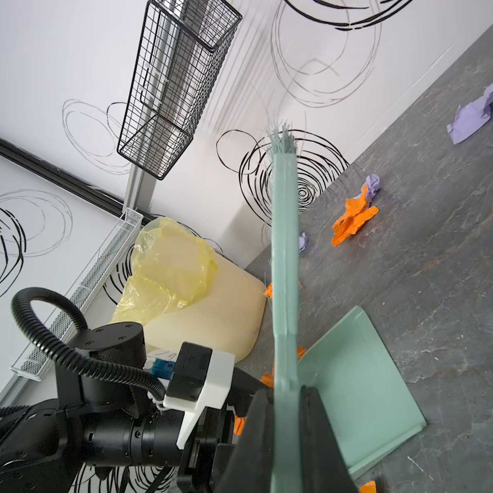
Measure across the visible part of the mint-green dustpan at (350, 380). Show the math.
Real size: about 15.4 cm
Opposite edges: (325, 334), (390, 452)
Size in pixels = sqrt((390 - 325)^2 + (452 - 334)^2) = 135 px
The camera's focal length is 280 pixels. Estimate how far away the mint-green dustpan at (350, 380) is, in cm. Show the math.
Distance = focal length * real size / size in pixels = 280 * 15.4 / 135 = 31.9 cm
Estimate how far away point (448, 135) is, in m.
0.359
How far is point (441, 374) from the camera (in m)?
0.226
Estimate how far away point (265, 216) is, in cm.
83.7
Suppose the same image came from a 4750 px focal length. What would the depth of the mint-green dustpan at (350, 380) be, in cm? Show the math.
Distance = focal length * real size / size in pixels = 4750 * 15.4 / 135 = 541.9 cm
